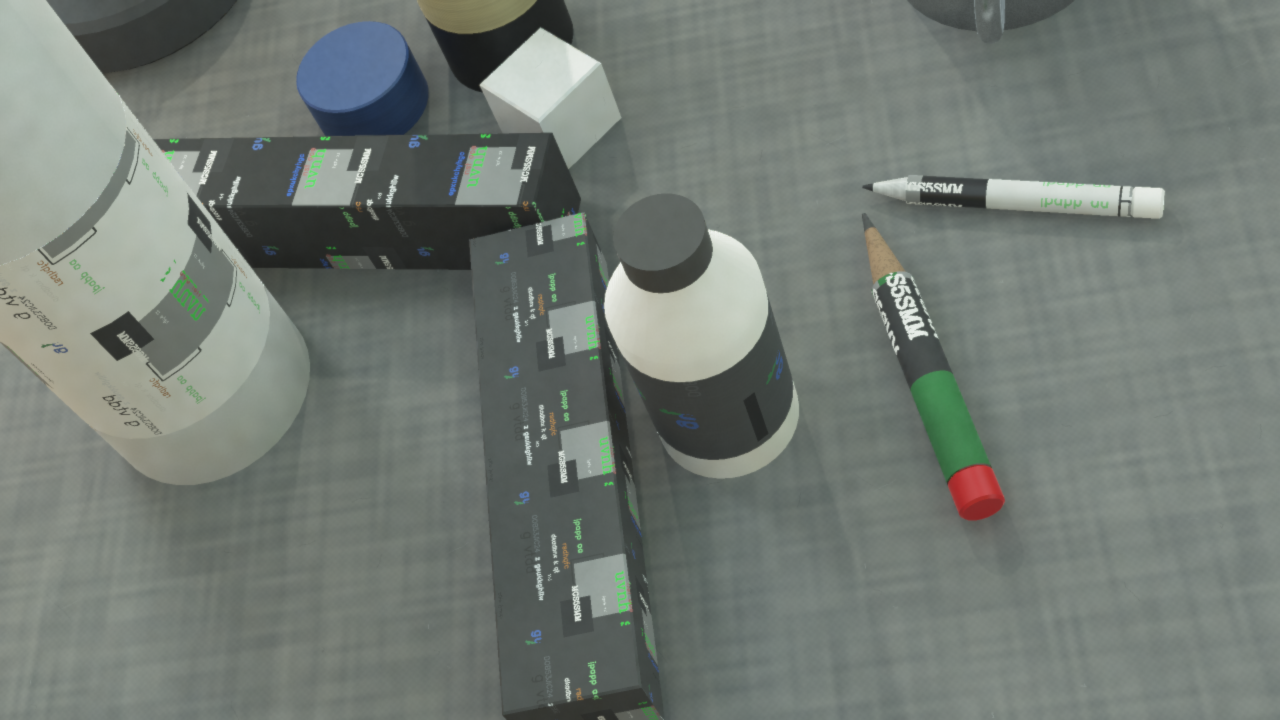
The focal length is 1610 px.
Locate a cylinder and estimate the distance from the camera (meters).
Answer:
(363,82), 0.706 meters

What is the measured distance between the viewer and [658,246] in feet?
1.663

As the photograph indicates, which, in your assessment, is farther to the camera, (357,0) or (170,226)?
(357,0)

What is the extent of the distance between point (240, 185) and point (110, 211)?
136 millimetres

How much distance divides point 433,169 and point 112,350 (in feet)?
0.488

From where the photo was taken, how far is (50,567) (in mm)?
645

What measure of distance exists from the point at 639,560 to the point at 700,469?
0.043m

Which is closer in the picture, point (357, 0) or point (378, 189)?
point (378, 189)

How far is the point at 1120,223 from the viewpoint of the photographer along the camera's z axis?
0.613m

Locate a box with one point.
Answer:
(373, 195)

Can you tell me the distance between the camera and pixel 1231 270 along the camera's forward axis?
23.29 inches

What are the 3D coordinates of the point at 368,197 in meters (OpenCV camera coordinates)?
(-0.109, -0.065, 0.646)

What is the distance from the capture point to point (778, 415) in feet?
1.897

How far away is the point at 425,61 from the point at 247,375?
19.8cm

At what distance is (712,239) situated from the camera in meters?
0.525

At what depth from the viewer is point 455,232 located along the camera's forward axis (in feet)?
2.133

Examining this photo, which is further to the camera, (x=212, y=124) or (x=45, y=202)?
(x=212, y=124)

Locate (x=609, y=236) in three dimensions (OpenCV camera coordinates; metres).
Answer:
(-0.013, -0.051, 0.667)

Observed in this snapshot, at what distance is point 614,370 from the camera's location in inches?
24.22
